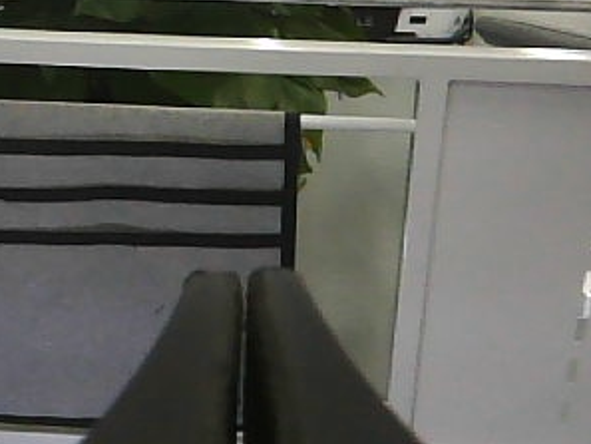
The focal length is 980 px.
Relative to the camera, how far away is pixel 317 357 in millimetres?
97

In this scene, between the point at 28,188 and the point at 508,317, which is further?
the point at 508,317

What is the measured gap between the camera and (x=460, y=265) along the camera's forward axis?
0.80 metres

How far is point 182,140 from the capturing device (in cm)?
71.3

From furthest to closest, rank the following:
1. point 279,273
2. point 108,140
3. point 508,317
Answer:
point 508,317, point 108,140, point 279,273

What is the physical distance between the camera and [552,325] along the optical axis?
2.698 feet

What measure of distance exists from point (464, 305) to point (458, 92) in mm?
188

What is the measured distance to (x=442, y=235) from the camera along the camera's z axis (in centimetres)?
78.5

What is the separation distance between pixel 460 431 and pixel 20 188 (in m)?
0.42

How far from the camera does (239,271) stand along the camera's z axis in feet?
2.52

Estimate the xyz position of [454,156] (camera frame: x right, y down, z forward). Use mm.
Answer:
(120, -50, 748)

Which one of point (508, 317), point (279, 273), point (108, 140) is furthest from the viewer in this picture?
point (508, 317)

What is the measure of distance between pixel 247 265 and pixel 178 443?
68.7 centimetres

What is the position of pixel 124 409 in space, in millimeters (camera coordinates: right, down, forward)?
(-15, 16, 87)

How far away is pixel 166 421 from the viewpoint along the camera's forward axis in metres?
0.09

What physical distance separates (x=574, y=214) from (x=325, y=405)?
71.8 cm

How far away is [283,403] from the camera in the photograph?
0.09m

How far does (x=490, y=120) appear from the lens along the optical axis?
2.393ft

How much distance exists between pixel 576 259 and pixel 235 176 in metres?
0.28

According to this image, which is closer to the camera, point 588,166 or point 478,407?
point 588,166

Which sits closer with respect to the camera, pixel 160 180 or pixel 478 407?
pixel 160 180

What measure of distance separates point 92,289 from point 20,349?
0.08 m

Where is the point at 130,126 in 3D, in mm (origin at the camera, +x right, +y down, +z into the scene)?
(-119, -69, 707)
